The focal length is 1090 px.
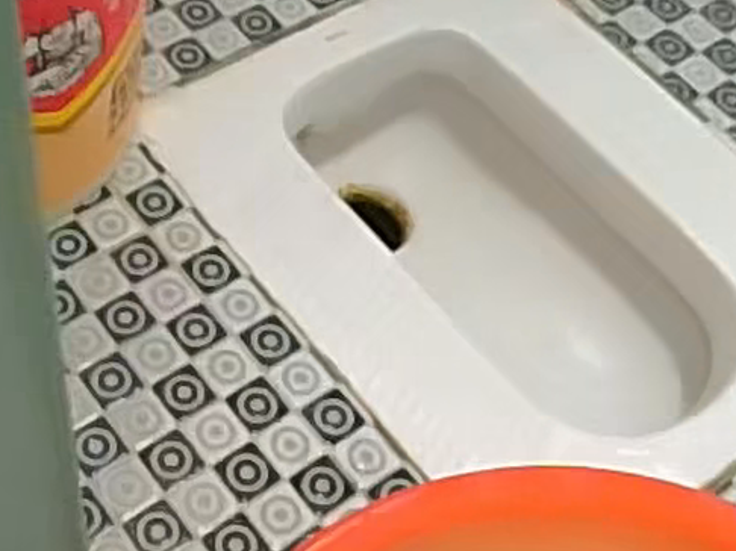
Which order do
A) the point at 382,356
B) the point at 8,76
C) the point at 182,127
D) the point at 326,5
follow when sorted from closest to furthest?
the point at 8,76 → the point at 382,356 → the point at 182,127 → the point at 326,5

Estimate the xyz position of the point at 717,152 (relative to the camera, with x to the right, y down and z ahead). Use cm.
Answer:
(28.6, -10.0, 95.4)

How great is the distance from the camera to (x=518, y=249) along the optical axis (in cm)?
103.3

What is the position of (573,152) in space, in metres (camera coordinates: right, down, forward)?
(0.174, -0.105, 0.980)

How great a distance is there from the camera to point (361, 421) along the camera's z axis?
0.770m

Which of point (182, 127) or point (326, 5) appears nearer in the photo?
point (182, 127)

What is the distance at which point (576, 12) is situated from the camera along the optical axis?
1.032 metres

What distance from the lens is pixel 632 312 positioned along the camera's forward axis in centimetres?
96.9

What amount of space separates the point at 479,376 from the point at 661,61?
38.3cm

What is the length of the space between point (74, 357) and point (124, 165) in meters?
0.179

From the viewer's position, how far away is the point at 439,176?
1.059 meters

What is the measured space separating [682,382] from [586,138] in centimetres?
22.2

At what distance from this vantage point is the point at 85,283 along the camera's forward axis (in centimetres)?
78.8

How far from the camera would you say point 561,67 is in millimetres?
989

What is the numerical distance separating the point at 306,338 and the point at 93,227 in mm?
185

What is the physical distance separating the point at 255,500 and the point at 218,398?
8.0cm

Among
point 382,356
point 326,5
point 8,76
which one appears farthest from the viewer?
point 326,5

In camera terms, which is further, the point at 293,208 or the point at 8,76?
the point at 293,208

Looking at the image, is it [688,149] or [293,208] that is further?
[688,149]

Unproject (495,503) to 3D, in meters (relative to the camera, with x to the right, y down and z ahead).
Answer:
(0.070, 0.127, 0.608)

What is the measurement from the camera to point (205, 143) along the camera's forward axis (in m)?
0.875

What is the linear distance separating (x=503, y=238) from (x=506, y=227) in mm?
10

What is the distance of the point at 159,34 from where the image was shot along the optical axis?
930mm
